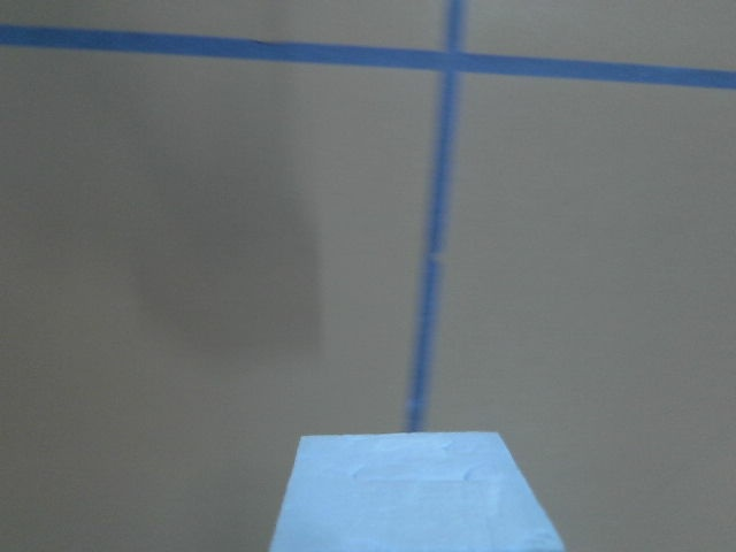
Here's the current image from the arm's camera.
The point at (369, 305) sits 11.8 in from the camera.
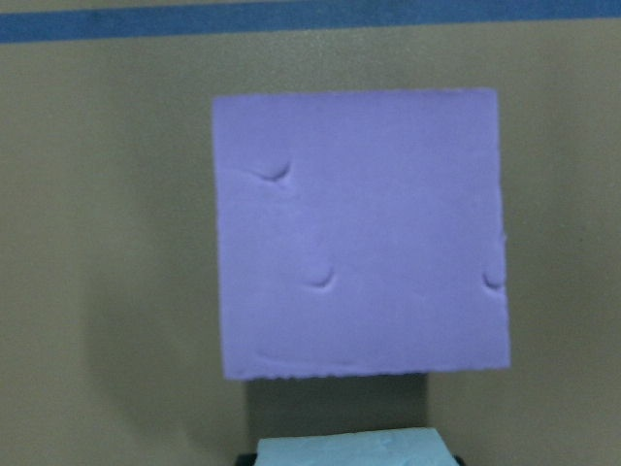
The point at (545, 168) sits 6.1 in from the camera.
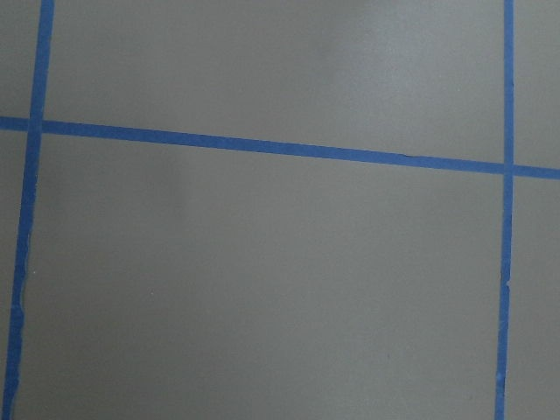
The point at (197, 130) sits 13.6 in from the camera.
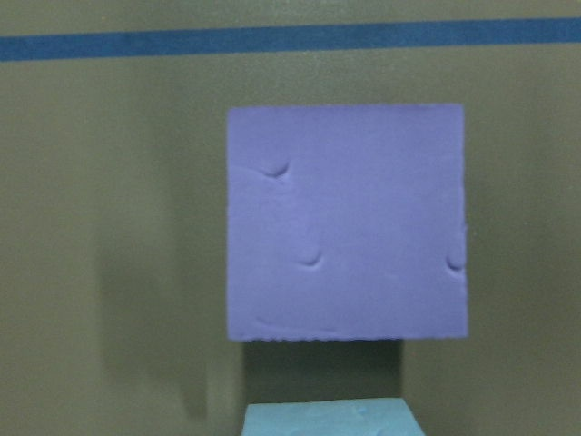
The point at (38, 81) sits 6.6 in from the camera.
